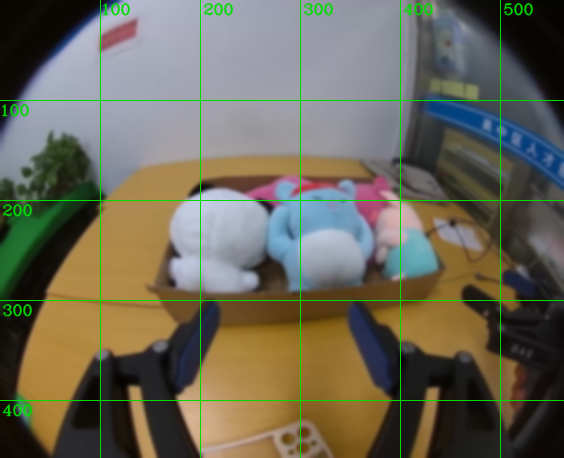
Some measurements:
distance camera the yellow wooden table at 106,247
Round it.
42 cm

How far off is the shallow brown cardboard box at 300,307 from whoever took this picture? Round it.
28 cm

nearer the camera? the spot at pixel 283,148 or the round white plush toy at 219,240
the round white plush toy at 219,240

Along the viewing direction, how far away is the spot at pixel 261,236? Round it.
32 cm

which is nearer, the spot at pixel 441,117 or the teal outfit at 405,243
the teal outfit at 405,243

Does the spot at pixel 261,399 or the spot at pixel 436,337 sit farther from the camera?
the spot at pixel 436,337

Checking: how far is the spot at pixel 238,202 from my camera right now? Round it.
31 cm

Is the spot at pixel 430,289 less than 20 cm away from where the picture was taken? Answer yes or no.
no

